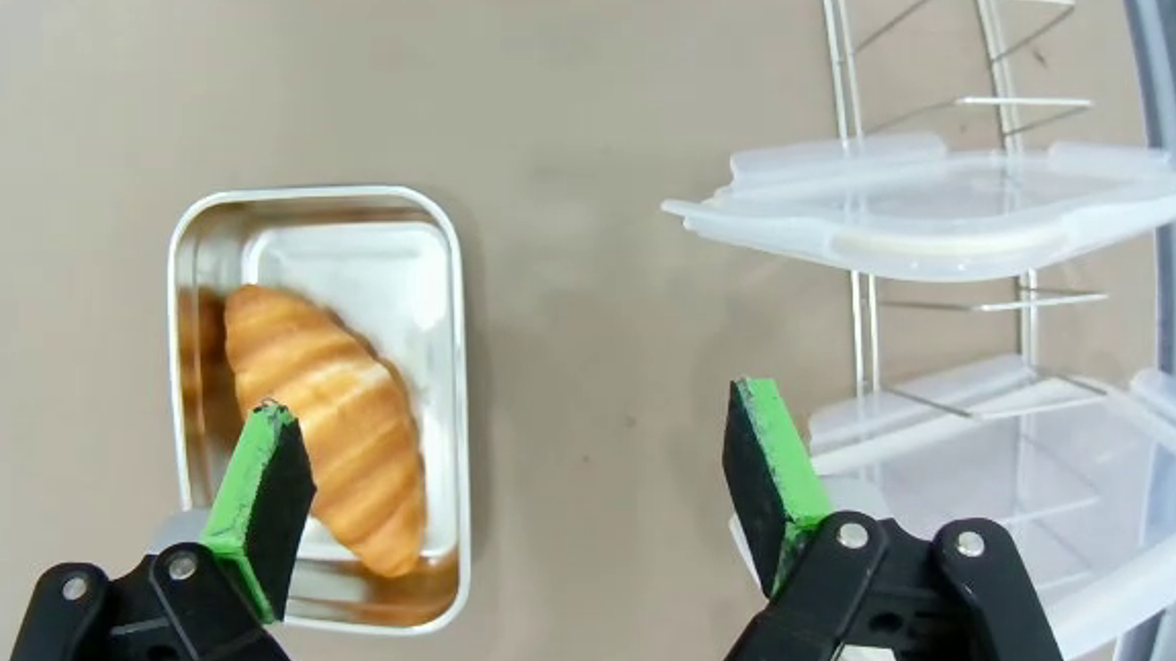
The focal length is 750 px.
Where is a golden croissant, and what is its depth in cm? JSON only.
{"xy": [291, 355], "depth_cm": 30.6}
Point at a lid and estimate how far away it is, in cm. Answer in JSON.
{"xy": [1095, 201], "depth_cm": 15.4}
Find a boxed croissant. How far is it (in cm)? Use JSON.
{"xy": [313, 295], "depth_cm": 34.0}
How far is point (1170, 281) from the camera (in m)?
1.10
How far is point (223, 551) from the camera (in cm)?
9.2
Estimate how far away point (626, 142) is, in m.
0.33
